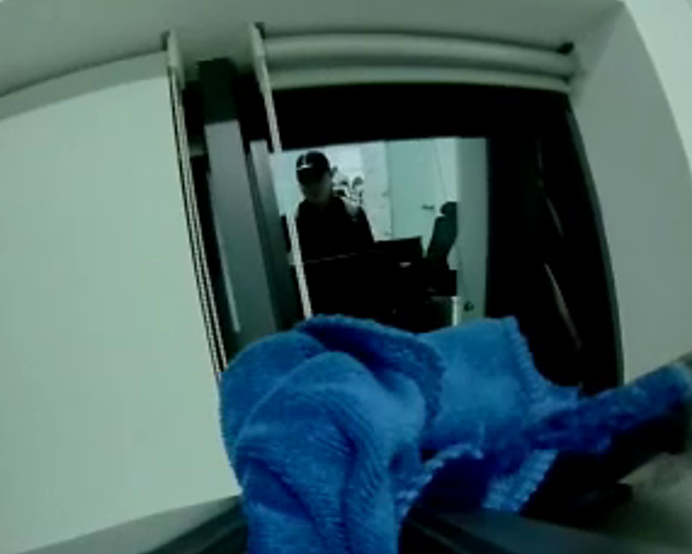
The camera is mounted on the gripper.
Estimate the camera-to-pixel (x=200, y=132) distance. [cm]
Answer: approx. 59 cm
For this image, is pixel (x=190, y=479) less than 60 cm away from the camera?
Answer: yep
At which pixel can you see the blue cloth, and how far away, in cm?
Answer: (x=362, y=462), 7 cm
